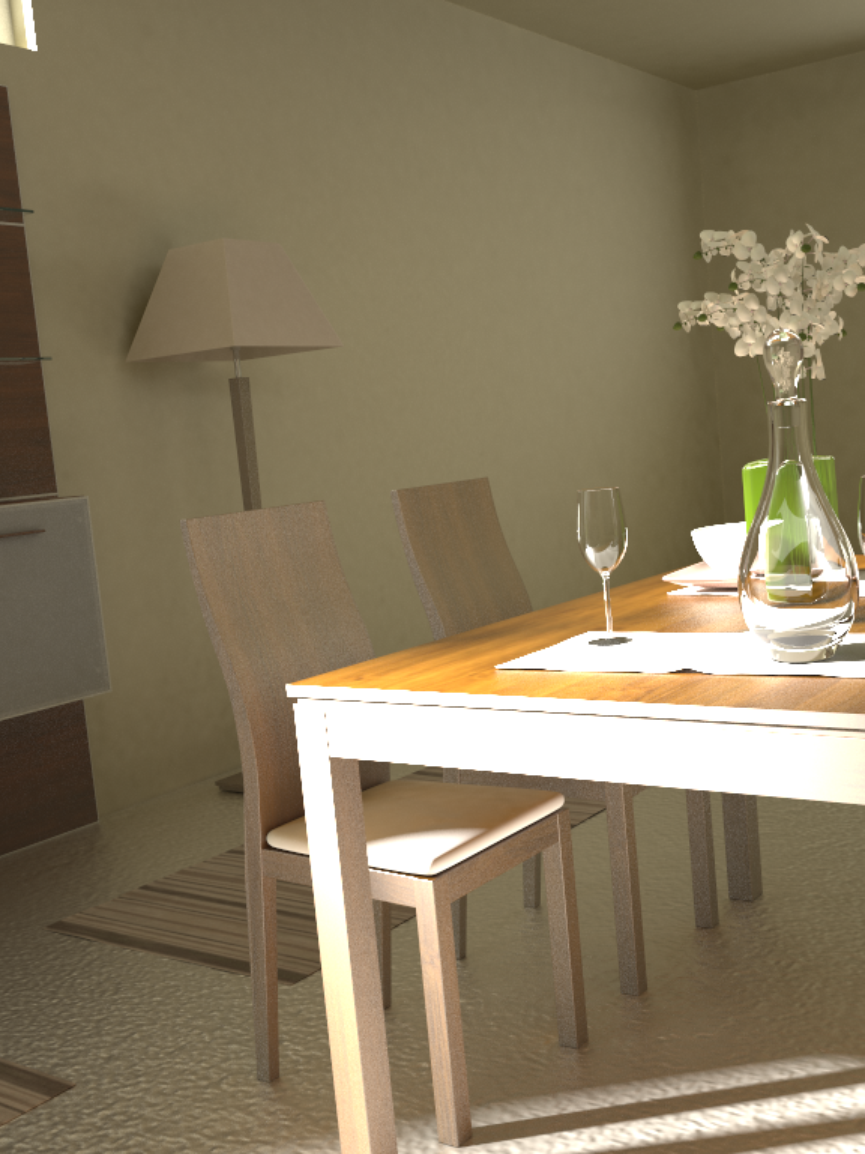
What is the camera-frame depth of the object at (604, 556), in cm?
199.2
